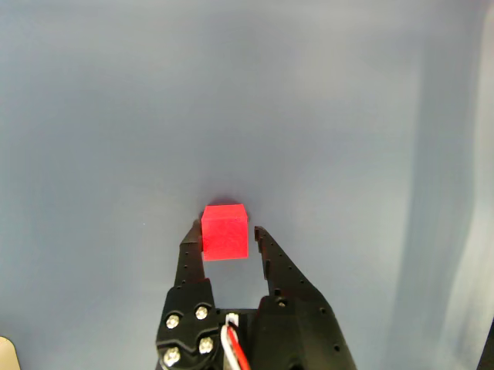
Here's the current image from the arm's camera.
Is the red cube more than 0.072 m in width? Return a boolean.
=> False
